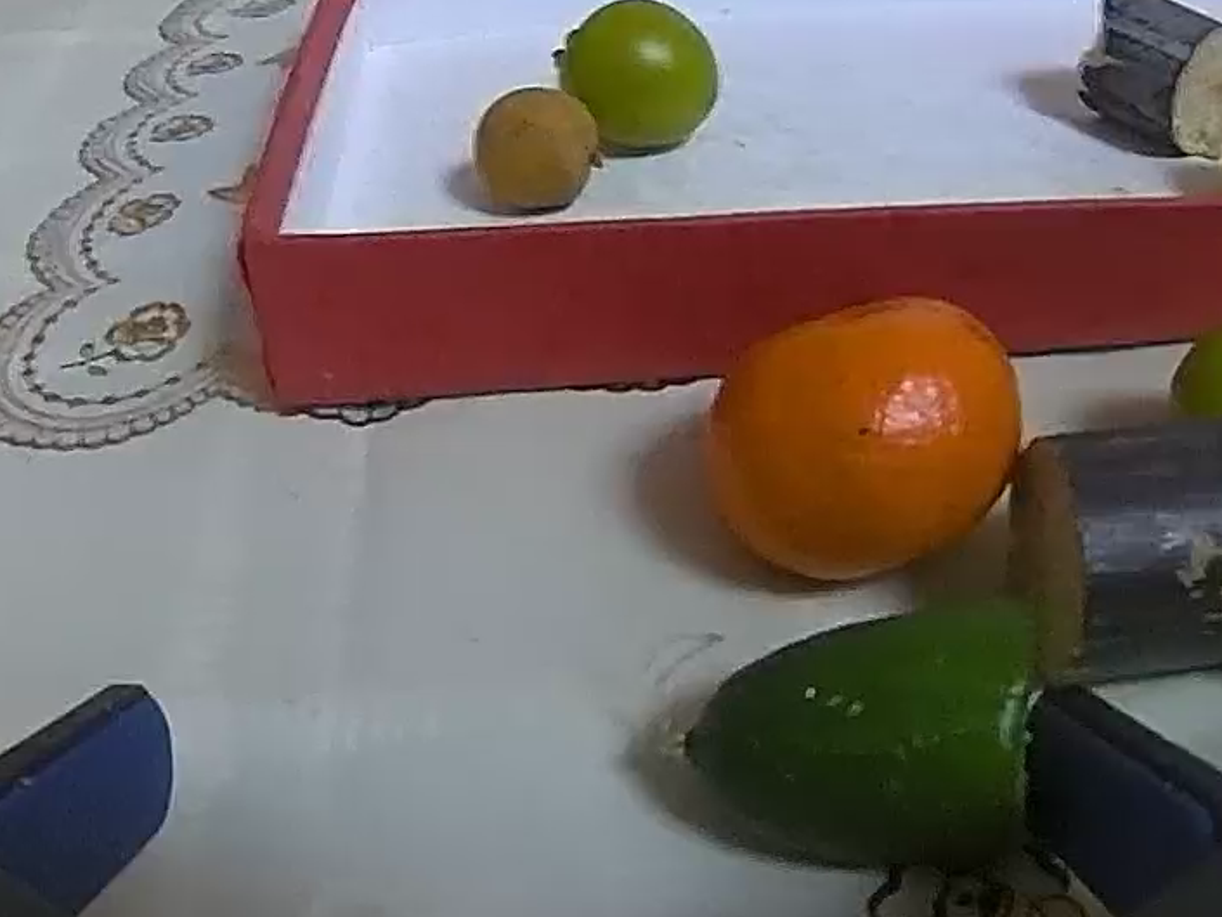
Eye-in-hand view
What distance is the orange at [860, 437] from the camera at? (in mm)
Approximately 165 mm
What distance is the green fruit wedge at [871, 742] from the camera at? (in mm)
Approximately 133 mm
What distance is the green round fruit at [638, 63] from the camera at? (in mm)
Approximately 282 mm
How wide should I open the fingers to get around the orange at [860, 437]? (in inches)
Approximately 1.7 in
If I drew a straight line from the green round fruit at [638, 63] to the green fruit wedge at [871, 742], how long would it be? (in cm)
Approximately 18.6 cm
